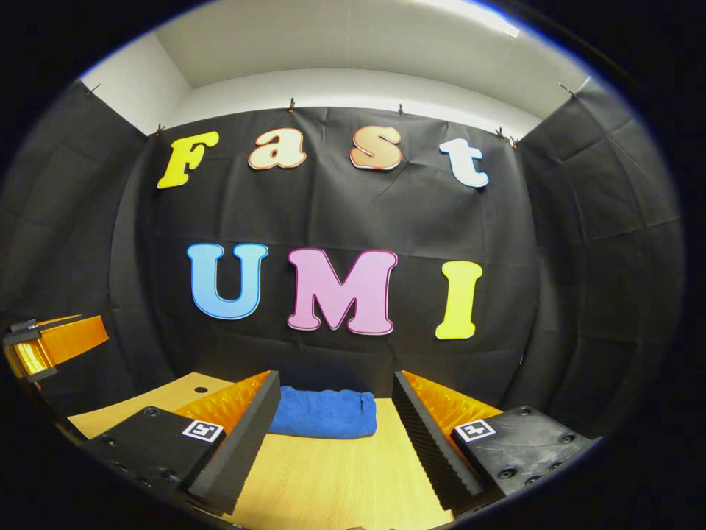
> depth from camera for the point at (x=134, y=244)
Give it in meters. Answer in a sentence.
The distance from the camera to the point at (x=134, y=244) is 0.643 meters.
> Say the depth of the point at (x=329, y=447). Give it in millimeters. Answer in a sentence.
Seen from the camera, the point at (x=329, y=447) lies at a depth of 435 millimeters.
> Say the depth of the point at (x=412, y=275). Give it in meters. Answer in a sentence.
The point at (x=412, y=275) appears at a camera distance of 0.754 meters.
